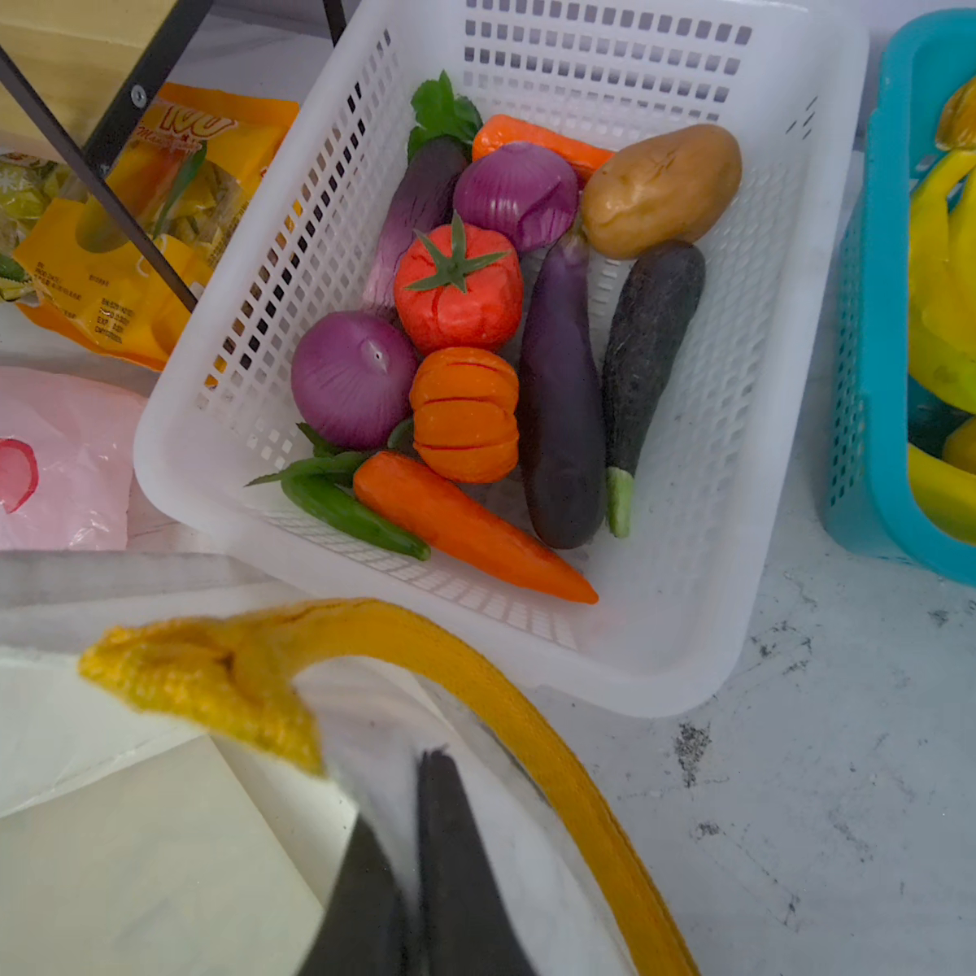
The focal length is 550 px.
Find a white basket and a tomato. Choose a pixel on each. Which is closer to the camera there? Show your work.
White basket: pixel (621, 72), depth ≈ 32.9 cm
Tomato: pixel (458, 296), depth ≈ 29.1 cm
Comparison: 29.1 < 32.9
Closer to the camera: tomato
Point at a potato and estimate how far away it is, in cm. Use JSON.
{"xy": [659, 191], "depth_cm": 30.3}
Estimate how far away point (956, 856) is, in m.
0.248
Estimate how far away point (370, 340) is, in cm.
29.2
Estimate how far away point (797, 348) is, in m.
0.218
